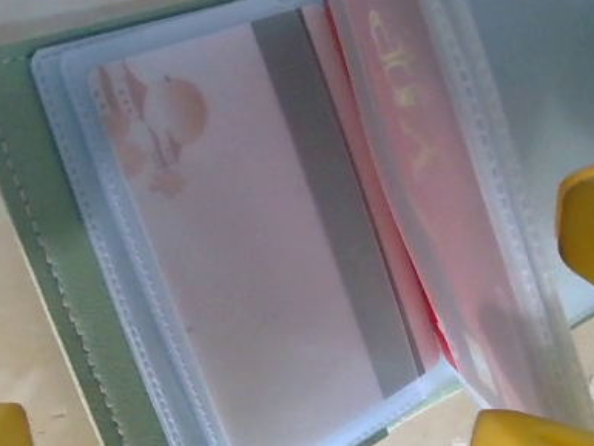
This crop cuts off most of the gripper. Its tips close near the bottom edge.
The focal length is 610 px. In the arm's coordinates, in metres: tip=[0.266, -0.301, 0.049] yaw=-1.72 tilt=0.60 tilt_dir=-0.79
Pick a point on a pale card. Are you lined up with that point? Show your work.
Pale card: pixel (226, 289)
Where the gripper would land if lowered straight down: (203, 397)
Gap right in the picture ~ 0.004 m
Gap up in the picture ~ 0.021 m
Picture right, in the arm's axes = (cos(yaw), sin(yaw)) = (cos(-1.72), sin(-1.72)) = (-0.149, -0.989)
Picture up, in the arm's axes = (-sin(yaw), cos(yaw)) = (0.989, -0.149)
Move = gap right * picture right + gap up * picture up = 0.004 * (-0.149, -0.989) + 0.021 * (0.989, -0.149) = (0.020, -0.007) m
New position = tip + move = (0.266, -0.301) + (0.020, -0.007) = (0.286, -0.308) m
Length of the move = sqrt(0.020**2 + (-0.007)**2) = 0.021 m
Lined up (within 0.02 m)? 0.021 >= 0.02, so no
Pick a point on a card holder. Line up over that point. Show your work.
Card holder: pixel (17, 152)
Where the gripper would land if lowered straight down: (203, 397)
Gap right in the picture ~ -0.034 m
Gap up in the picture ~ 0.045 m
Picture right, in the arm's axes = (cos(yaw), sin(yaw)) = (cos(-1.72), sin(-1.72)) = (-0.149, -0.989)
Picture up, in the arm's axes = (-sin(yaw), cos(yaw)) = (0.989, -0.149)
Move = gap right * picture right + gap up * picture up = -0.034 * (-0.149, -0.989) + 0.045 * (0.989, -0.149) = (0.050, 0.027) m
New position = tip + move = (0.266, -0.301) + (0.050, 0.027) = (0.316, -0.274) m
Length of the move = sqrt(0.050**2 + 0.027**2) = 0.057 m
Lined up before the move (within 0.02 m)? 0.057 >= 0.02, so no
